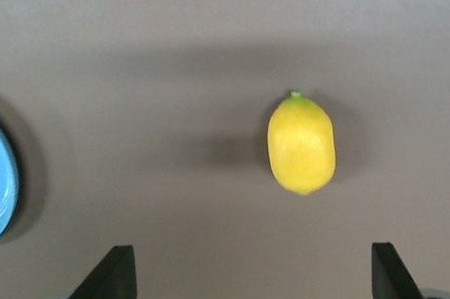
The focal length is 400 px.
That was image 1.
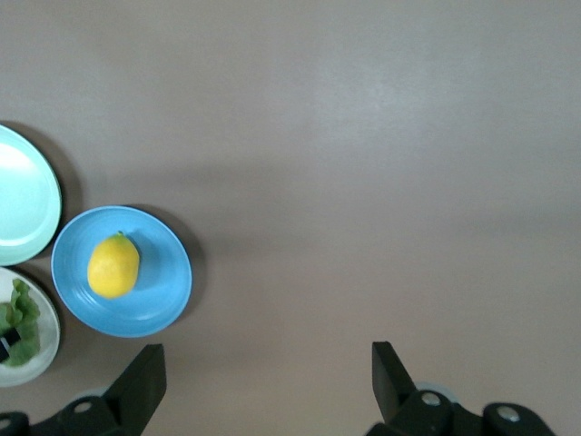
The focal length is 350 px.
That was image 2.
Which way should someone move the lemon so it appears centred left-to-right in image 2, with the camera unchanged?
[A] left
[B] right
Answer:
B
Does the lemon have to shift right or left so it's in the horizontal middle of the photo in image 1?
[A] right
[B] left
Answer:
B
